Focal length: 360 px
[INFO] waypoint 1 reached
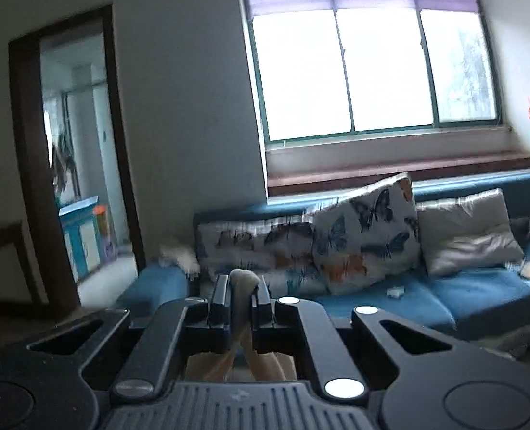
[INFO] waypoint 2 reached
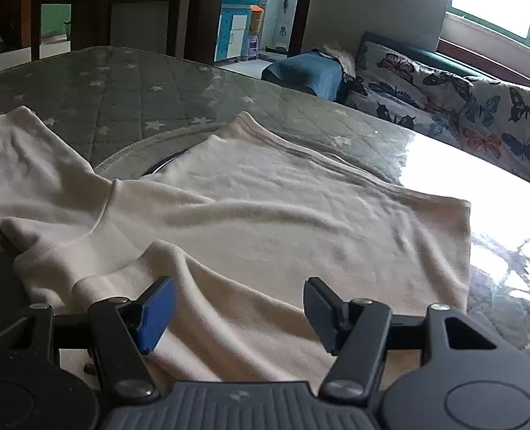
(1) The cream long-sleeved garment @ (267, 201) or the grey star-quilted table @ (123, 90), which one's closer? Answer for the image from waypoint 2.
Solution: The cream long-sleeved garment
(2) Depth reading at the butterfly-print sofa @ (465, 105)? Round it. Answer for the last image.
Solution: 148 centimetres
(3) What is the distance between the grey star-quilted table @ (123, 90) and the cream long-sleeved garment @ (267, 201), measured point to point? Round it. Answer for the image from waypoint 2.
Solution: 32 centimetres
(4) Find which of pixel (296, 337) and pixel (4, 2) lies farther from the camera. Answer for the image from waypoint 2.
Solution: Pixel (4, 2)
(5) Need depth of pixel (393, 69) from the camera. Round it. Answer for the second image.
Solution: 159 centimetres
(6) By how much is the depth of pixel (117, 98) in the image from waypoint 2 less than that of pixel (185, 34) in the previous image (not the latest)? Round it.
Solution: 140 centimetres
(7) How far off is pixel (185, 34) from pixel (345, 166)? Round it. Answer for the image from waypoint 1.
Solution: 141 centimetres
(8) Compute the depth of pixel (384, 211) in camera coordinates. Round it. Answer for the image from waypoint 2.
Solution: 32 centimetres
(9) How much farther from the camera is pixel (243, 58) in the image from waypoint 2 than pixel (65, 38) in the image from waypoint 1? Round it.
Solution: 171 centimetres
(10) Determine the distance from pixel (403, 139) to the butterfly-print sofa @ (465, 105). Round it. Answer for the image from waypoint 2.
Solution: 131 centimetres
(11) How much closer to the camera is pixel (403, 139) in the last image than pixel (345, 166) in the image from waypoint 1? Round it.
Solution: 201 centimetres
